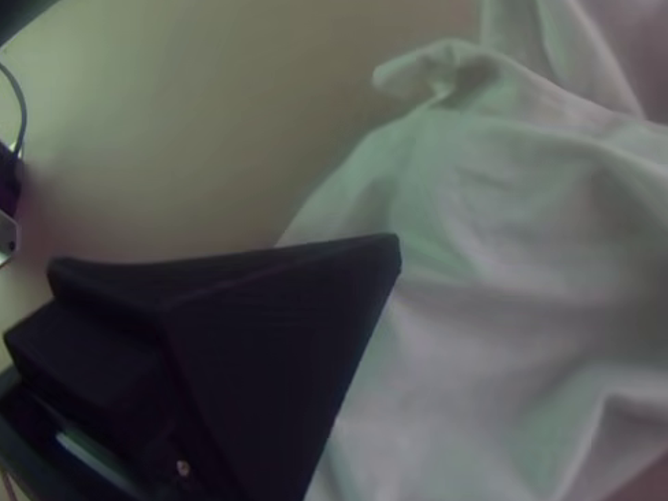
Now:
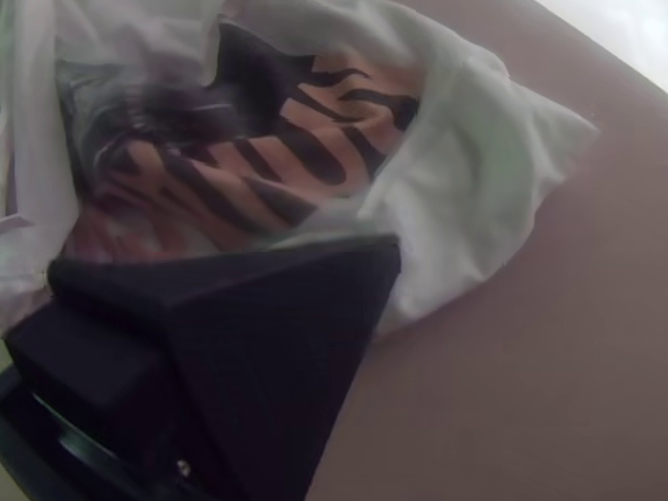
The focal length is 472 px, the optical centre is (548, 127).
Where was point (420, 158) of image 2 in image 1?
out of view
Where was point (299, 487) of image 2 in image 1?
on the gripper
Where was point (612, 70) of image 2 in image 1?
out of view
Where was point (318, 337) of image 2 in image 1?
on the gripper
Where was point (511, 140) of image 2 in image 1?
out of view
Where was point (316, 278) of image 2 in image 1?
on the gripper
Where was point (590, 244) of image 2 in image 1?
out of view
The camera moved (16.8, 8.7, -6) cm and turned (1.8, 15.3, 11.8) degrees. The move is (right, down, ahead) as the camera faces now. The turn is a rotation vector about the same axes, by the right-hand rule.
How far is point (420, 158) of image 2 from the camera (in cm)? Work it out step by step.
Same point in image 1: out of view, so can't triangulate
Depth by eye: about 25.3 cm
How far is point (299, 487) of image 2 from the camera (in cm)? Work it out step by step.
Same point in image 1: it moves with the camera, so can't triangulate
Depth by eye: about 5.6 cm
